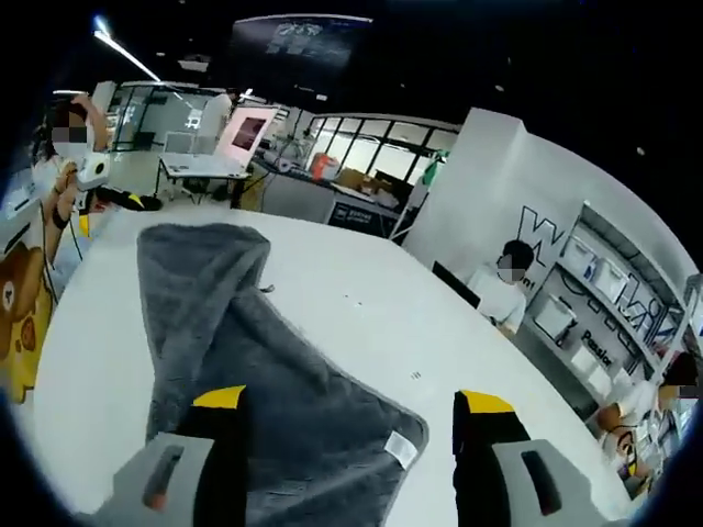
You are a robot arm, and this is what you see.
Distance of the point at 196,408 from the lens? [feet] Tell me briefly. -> Somewhere near 0.2 ft.
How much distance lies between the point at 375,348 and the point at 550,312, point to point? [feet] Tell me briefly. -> roughly 5.9 ft
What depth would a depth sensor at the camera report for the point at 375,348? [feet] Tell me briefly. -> I'd say 1.4 ft.
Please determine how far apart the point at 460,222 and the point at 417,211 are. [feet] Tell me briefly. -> I get 2.0 ft.
